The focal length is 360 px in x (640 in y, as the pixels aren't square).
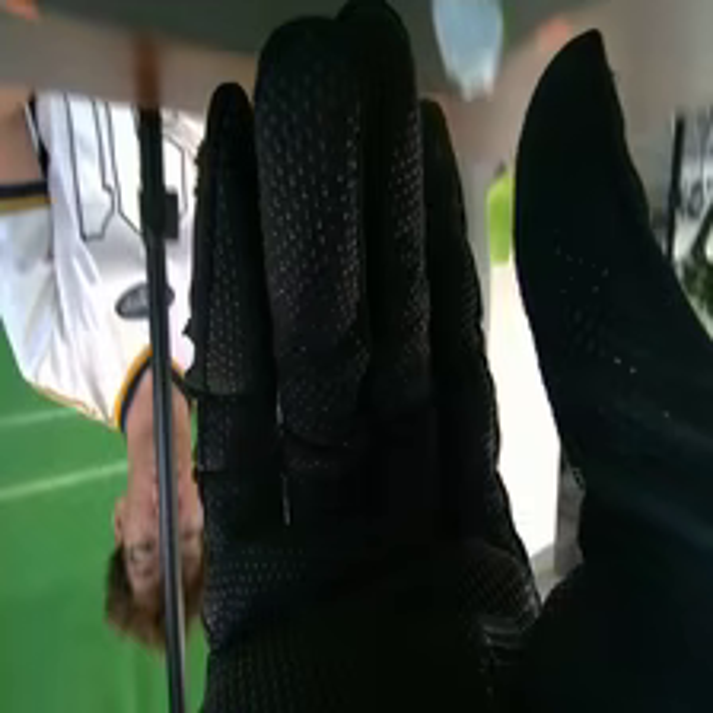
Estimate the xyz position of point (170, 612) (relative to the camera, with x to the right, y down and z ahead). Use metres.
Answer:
(-0.199, 0.153, 0.374)

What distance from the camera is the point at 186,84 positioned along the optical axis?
0.957 feet

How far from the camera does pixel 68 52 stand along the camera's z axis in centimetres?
23.5

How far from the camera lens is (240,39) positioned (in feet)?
0.809

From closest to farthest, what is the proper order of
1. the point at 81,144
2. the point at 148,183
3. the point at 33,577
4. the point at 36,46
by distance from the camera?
the point at 36,46 < the point at 148,183 < the point at 81,144 < the point at 33,577

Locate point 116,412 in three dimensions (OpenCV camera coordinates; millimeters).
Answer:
(-486, 66, 712)

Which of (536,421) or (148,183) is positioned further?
(536,421)

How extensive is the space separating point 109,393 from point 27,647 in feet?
2.414

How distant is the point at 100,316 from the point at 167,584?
1.497ft

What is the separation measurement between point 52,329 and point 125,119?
26.8 centimetres

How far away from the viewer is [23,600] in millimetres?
1031

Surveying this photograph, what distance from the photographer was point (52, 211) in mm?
646

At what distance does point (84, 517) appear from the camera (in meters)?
1.072

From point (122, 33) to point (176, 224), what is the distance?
148mm

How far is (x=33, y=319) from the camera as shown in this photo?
647 mm

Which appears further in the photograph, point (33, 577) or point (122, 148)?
point (33, 577)

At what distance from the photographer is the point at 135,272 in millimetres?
673

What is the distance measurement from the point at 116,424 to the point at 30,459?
20.67 inches

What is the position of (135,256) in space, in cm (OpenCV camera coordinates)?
(-42.0, -10.3, 66.8)

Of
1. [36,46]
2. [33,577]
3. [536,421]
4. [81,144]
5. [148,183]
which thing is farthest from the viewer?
[536,421]

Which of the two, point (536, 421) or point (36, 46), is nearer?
point (36, 46)

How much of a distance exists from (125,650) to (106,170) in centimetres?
94.4

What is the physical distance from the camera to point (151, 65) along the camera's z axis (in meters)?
0.258
